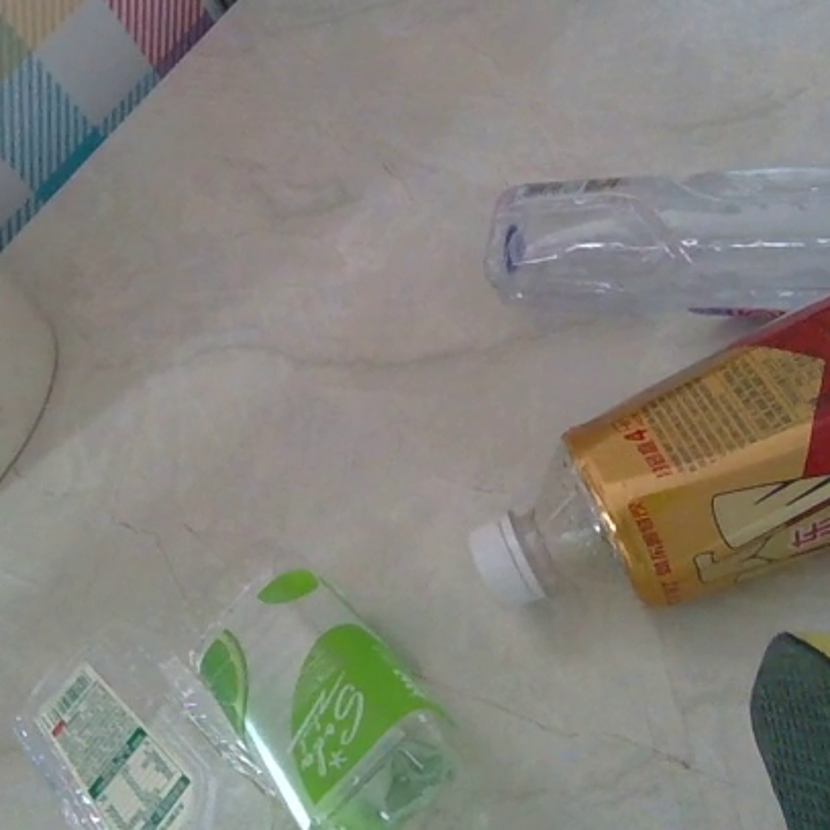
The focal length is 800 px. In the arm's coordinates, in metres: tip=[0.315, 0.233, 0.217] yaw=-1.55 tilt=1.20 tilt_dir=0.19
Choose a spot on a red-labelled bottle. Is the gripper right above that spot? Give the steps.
Red-labelled bottle: pixel (784, 461)
Where the gripper would land: below the picture
Gap right in the picture ≈ 0.074 m
Gap up in the picture ≈ 0.096 m
Picture right, in the arm's axes = (cos(yaw), sin(yaw)) = (cos(-1.55), sin(-1.55)) = (0.021, -1.000)
Picture up, in the arm's axes = (-sin(yaw), cos(yaw)) = (1.000, 0.021)
Move = gap right × picture right + gap up × picture up = 0.074 × (0.021, -1.000) + 0.096 × (1.000, 0.021) = (0.098, -0.072) m
New position = tip + move = (0.315, 0.233) + (0.098, -0.072) = (0.413, 0.161) m
Length of the move = √(0.098² + (-0.072)²) = 0.122 m
Lined up (within 0.02 m)? 0.122 ≥ 0.02, so no
